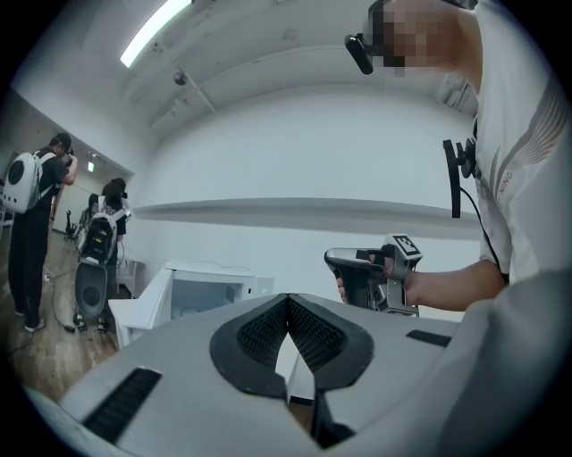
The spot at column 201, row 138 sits 135.3cm from the camera.
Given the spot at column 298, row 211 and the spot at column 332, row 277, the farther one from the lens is the spot at column 298, row 211.
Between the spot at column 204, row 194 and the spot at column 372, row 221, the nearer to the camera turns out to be the spot at column 372, row 221.
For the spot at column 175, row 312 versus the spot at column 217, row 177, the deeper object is the spot at column 217, row 177.
